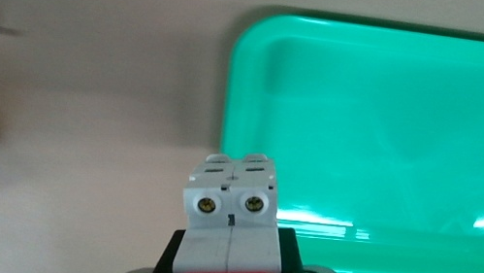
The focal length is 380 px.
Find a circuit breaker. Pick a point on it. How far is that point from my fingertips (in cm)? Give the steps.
Where the fingertips would meet: at (233, 248), depth ≈ 16.4 cm
Circuit breaker: at (230, 242), depth ≈ 14.0 cm
Ahead = object depth - fingertip depth = 14.0 - 16.4 = -2.4 cm
Right of the fingertips ≈ 0.0 cm
Down from the fingertips ≈ -1.1 cm
Straight-line distance = √(ahead² + right² + down²) = √((-2.4)² + 0.0² + (-1.1)²) = 2.6 cm
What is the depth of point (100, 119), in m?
0.308
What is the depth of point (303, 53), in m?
0.271
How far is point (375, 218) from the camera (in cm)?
36.8
